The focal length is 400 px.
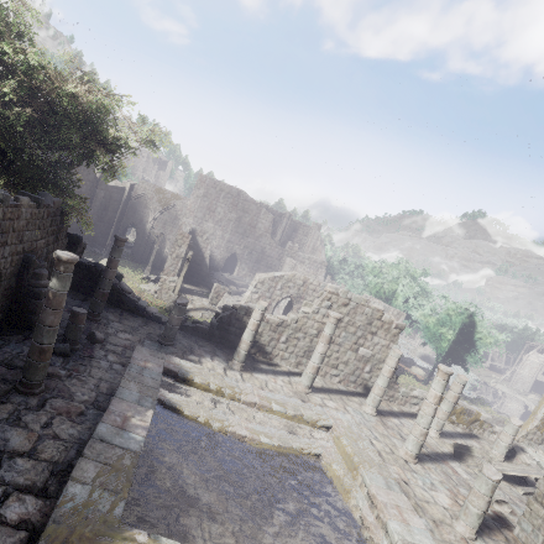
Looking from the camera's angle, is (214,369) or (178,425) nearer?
(178,425)

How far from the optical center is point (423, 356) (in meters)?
73.3

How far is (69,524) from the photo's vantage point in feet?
22.3

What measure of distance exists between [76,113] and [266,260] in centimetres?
4014

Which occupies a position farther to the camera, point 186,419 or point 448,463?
point 448,463

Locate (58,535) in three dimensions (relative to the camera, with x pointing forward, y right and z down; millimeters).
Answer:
(6463, -3678, 4551)

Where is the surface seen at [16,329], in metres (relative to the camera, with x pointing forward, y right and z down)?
(13.31, -9.24, 2.09)

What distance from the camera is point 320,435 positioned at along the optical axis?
16.0 meters

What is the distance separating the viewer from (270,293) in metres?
33.1

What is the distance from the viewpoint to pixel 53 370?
1167 centimetres

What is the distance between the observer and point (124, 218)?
4762 centimetres

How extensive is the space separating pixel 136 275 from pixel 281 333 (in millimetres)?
21571

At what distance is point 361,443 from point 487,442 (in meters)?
12.3

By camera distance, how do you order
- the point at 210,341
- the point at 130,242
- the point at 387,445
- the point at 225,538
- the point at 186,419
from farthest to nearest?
the point at 130,242
the point at 210,341
the point at 387,445
the point at 186,419
the point at 225,538

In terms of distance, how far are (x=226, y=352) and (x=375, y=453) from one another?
8.09m

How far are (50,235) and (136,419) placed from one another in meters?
8.53

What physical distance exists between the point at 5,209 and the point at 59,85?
13.4 ft

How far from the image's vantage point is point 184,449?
11.3 metres

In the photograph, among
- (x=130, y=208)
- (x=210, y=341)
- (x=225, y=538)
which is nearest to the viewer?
(x=225, y=538)

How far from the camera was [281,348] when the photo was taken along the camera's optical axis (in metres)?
21.3

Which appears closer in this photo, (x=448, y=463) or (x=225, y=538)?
(x=225, y=538)

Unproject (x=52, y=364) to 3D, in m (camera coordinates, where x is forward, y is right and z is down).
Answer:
(12.01, -7.08, 2.98)

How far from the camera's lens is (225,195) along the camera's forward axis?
50.5 meters
